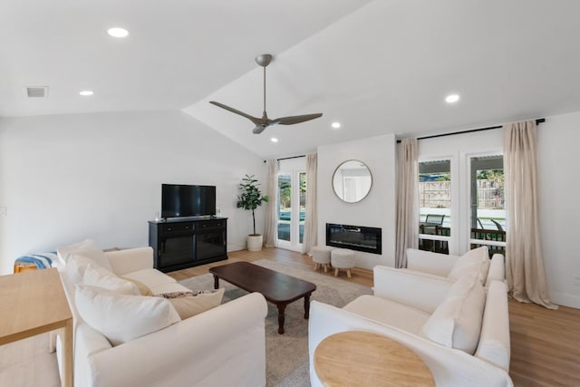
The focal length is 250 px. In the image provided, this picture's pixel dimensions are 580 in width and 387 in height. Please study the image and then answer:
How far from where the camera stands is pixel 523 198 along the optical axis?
3273mm

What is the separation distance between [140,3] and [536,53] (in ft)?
11.2

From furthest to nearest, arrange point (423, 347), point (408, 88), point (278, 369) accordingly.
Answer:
point (408, 88)
point (278, 369)
point (423, 347)

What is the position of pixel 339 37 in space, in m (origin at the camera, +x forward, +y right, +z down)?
(2.54, 0.51, -1.60)

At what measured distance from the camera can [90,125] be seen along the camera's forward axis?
4.07 meters

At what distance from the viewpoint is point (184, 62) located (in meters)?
2.70

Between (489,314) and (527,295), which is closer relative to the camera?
(489,314)

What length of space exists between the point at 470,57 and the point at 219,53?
102 inches

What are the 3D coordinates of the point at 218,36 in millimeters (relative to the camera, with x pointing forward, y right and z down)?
(2271, -655, -1444)

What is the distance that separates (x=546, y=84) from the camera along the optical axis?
106 inches

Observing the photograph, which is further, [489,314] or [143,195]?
[143,195]

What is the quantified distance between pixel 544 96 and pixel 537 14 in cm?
132

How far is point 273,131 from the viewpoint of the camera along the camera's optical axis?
16.7 feet

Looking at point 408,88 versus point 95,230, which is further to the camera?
point 95,230

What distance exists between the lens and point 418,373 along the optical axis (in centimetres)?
109

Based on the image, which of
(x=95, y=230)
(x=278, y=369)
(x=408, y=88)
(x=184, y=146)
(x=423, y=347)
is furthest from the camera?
(x=184, y=146)

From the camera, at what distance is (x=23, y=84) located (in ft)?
8.15

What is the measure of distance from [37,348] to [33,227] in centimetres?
223

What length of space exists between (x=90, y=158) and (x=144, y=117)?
45.6 inches

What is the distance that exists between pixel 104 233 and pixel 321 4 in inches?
183

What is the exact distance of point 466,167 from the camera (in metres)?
3.87

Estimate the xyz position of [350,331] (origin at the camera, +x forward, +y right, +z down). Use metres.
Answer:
(1.43, 0.35, 0.80)

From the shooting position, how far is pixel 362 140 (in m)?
4.70
